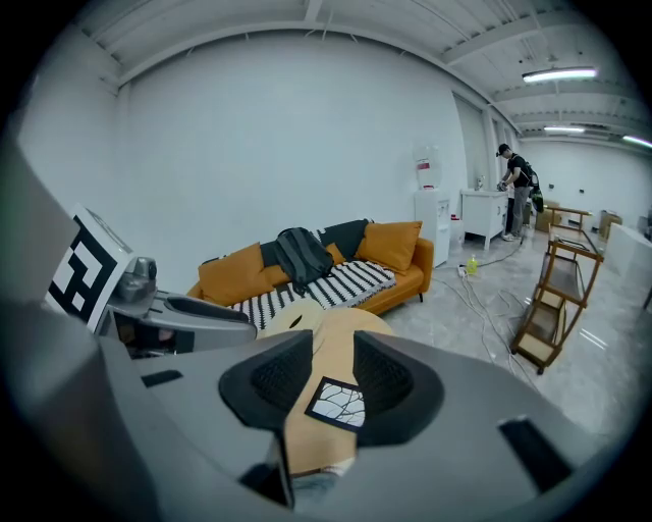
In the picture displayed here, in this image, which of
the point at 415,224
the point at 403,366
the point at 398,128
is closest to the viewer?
the point at 403,366

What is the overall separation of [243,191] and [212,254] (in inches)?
22.05

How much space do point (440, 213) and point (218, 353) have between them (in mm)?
1802

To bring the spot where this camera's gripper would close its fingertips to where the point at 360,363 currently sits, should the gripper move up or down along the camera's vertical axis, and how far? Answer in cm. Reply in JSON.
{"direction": "down", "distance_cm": 2.3}

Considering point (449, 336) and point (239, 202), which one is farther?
point (239, 202)

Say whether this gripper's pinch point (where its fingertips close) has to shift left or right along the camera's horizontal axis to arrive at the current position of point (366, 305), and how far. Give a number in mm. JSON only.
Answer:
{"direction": "right", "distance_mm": 208}

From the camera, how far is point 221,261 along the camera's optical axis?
3.138 ft

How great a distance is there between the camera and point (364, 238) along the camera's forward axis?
1.285 meters

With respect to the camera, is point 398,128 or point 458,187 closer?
point 398,128

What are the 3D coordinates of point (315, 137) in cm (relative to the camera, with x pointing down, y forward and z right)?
(-97.5, 104.9, -11.4)

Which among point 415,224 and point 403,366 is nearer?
point 403,366

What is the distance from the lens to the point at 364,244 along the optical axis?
1.230 m

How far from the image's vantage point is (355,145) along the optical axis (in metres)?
1.162

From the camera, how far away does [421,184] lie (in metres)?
1.397

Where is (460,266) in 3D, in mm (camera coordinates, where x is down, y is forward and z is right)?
(102, 1383, 1455)

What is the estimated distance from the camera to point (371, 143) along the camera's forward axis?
3.918 ft

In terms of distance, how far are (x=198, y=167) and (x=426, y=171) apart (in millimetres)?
2020

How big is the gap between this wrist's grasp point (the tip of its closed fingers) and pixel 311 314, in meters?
0.403

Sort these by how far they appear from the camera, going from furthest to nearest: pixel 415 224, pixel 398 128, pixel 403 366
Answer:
pixel 398 128
pixel 415 224
pixel 403 366

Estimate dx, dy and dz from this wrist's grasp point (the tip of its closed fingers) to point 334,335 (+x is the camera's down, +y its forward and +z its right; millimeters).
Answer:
(218, 387, 25)

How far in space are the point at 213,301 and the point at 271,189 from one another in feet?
2.972

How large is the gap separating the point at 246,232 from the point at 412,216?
165.9 centimetres

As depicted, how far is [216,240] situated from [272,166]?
0.717 meters

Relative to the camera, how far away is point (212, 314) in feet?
0.477

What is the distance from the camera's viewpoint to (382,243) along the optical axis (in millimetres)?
1069

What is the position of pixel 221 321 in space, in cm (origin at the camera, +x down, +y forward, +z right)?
(5.5, 10.9, -9.2)

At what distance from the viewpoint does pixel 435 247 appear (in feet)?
4.718
